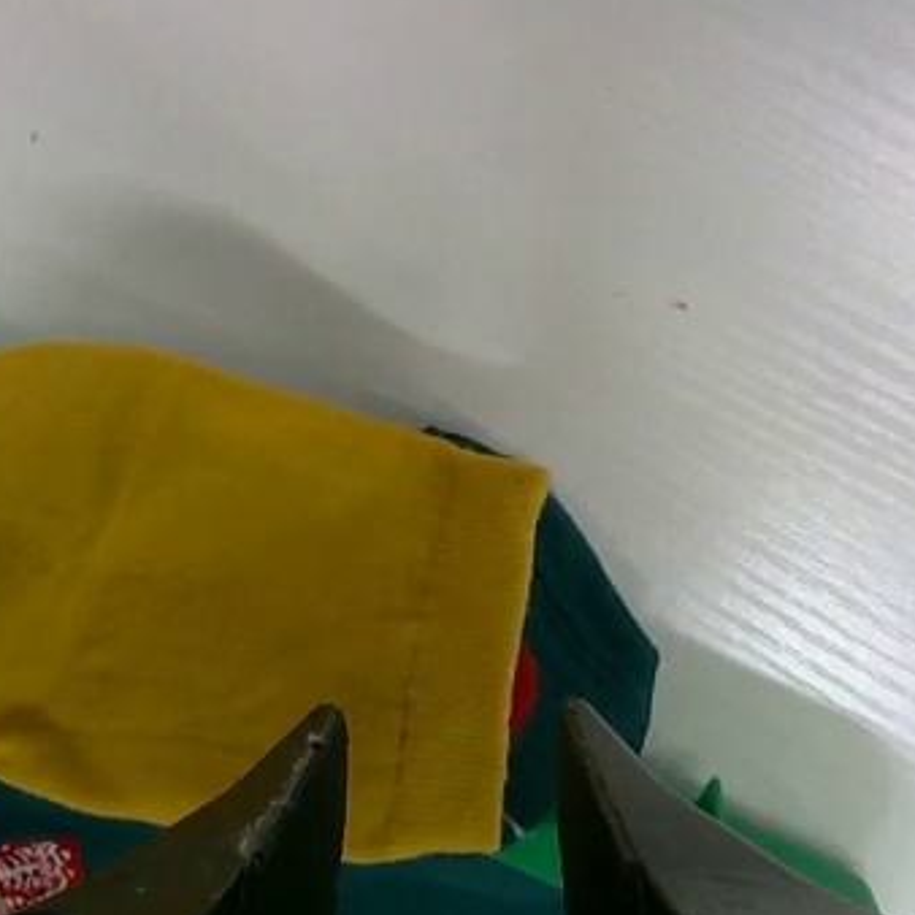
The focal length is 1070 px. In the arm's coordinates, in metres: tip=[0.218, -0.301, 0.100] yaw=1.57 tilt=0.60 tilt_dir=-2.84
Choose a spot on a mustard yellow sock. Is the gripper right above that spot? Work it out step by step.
Mustard yellow sock: at (117, 588)
Where the gripper would land: (480, 647)
Error right in the picture ≈ -0.061 m
Error up in the picture ≈ 0.010 m
Picture right, in the arm's axes = (cos(yaw), sin(yaw)) = (cos(1.57), sin(1.57)) = (0.001, 1.000)
Picture up, in the arm's axes = (-sin(yaw), cos(yaw)) = (-1.000, 0.001)
Move = error right × picture right + error up × picture up = -0.061 × (0.001, 1.000) + 0.010 × (-1.000, 0.001) = (-0.010, -0.061) m
Target = tip + move = (0.218, -0.301) + (-0.010, -0.061) = (0.208, -0.362) m
Distance to move = √((-0.010)² + (-0.061)²) = 0.062 m
Lined up (within 0.02 m)? 0.062 ≥ 0.02, so no
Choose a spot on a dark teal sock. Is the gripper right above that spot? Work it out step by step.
Dark teal sock: at (588, 645)
Where the gripper would land: (480, 647)
Error right in the picture ≈ 0.016 m
Error up in the picture ≈ -0.008 m
Picture right, in the arm's axes = (cos(yaw), sin(yaw)) = (cos(1.57), sin(1.57)) = (0.001, 1.000)
Picture up, in the arm's axes = (-sin(yaw), cos(yaw)) = (-1.000, 0.001)
Move = error right × picture right + error up × picture up = 0.016 × (0.001, 1.000) + (-0.008) × (-1.000, 0.001) = (0.008, 0.016) m
Target = tip + move = (0.218, -0.301) + (0.008, 0.016) = (0.226, -0.285) m
Distance to move = √(0.008² + 0.016²) = 0.018 m
Lined up (within 0.02 m)? 0.018 < 0.02, so yes
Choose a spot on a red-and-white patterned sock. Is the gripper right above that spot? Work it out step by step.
Red-and-white patterned sock: at (44, 870)
Where the gripper would land: (480, 647)
Error right in the picture ≈ -0.114 m
Error up in the picture ≈ -0.078 m
Picture right, in the arm's axes = (cos(yaw), sin(yaw)) = (cos(1.57), sin(1.57)) = (0.001, 1.000)
Picture up, in the arm's axes = (-sin(yaw), cos(yaw)) = (-1.000, 0.001)
Move = error right × picture right + error up × picture up = -0.114 × (0.001, 1.000) + (-0.078) × (-1.000, 0.001) = (0.078, -0.114) m
Target = tip + move = (0.218, -0.301) + (0.078, -0.114) = (0.296, -0.415) m
Distance to move = √(0.078² + (-0.114)²) = 0.138 m
Lined up (within 0.02 m)? 0.138 ≥ 0.02, so no
